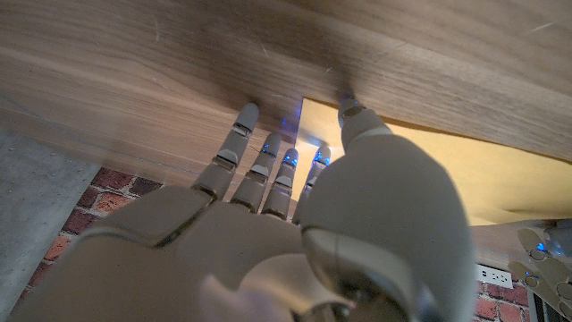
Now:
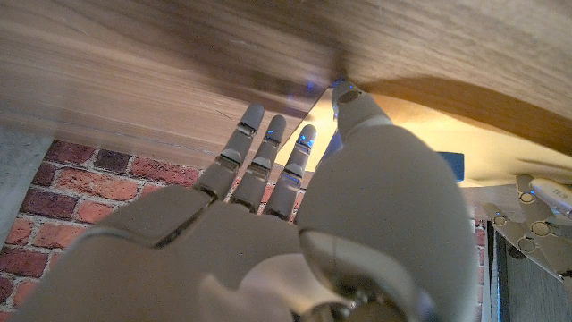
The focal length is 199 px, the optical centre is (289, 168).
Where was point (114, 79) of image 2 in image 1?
[165, 116]
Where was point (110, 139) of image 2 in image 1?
[148, 168]
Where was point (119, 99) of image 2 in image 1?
[164, 132]
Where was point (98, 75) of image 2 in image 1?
[153, 114]
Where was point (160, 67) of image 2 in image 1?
[201, 106]
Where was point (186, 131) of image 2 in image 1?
hidden
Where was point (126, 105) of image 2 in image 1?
[168, 137]
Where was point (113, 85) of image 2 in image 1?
[162, 121]
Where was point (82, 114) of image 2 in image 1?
[132, 145]
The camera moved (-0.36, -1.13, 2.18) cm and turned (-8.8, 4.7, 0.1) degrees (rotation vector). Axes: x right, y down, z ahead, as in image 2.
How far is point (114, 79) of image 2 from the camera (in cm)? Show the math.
Same point in image 1: (165, 116)
Lens distortion: small, but non-square pixels can throw off triangulation
Depth by eye ≈ 14.2 cm
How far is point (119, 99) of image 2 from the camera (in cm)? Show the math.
Same point in image 1: (164, 132)
Lens distortion: small, but non-square pixels can throw off triangulation
Depth by eye ≈ 17.3 cm
